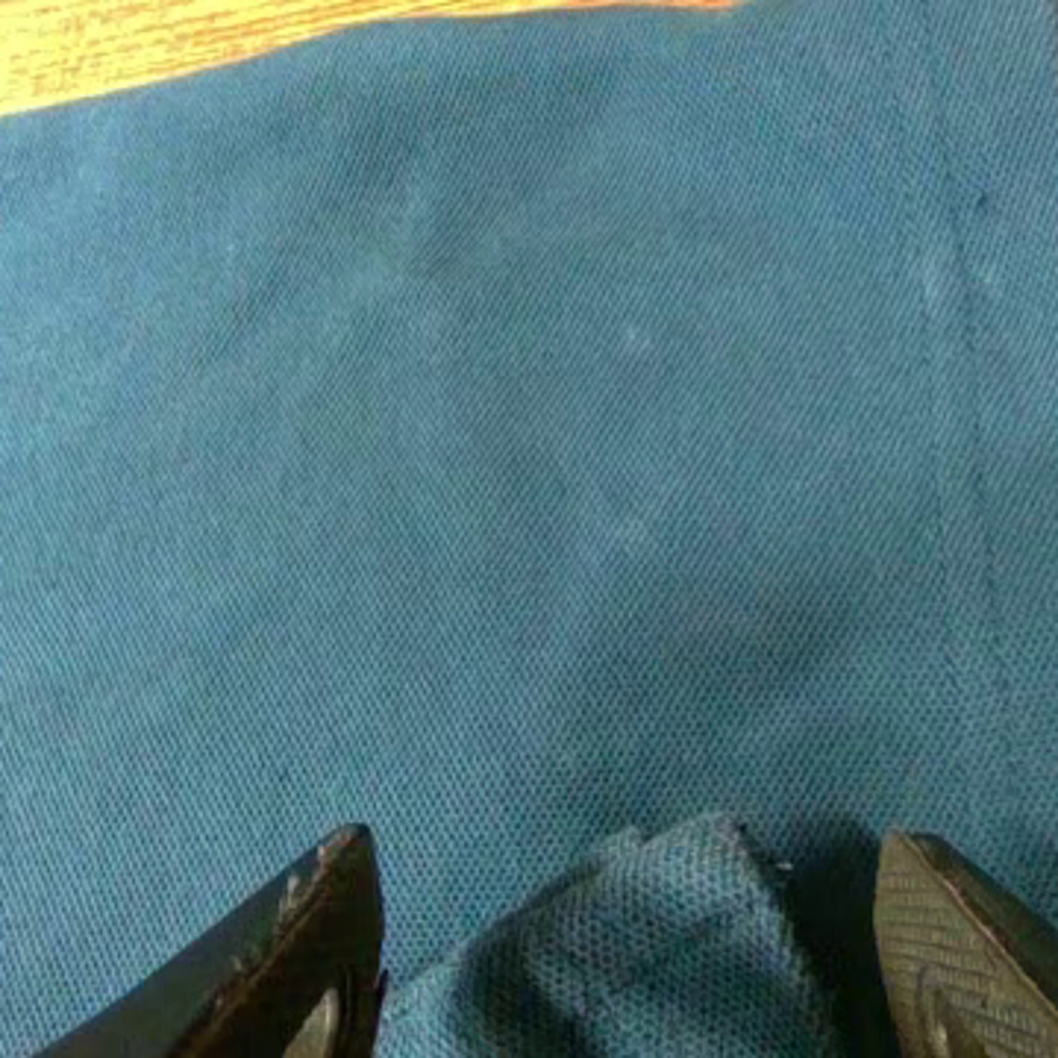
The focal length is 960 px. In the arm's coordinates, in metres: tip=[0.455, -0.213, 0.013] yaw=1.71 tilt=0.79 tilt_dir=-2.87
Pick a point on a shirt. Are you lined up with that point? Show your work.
Shirt: at (601, 442)
Spot straight below the gripper: (654, 875)
Gap right in the image ~ -0.010 m
Gap up in the image ~ 0.059 m
Image right, in the arm's axes = (cos(yaw), sin(yaw)) = (cos(1.71), sin(1.71)) = (-0.139, 0.990)
Image up, in the arm's axes = (-sin(yaw), cos(yaw)) = (-0.990, -0.139)
Move = gap right * image right + gap up * image up = -0.010 * (-0.139, 0.990) + 0.059 * (-0.990, -0.139) = (-0.057, -0.018) m
Target = tip + move = (0.455, -0.213) + (-0.057, -0.018) = (0.398, -0.231) m
Length of the move = sqrt((-0.057)**2 + (-0.018)**2) = 0.060 m
Lined up (within 0.02 m)? 0.060 >= 0.02, so no
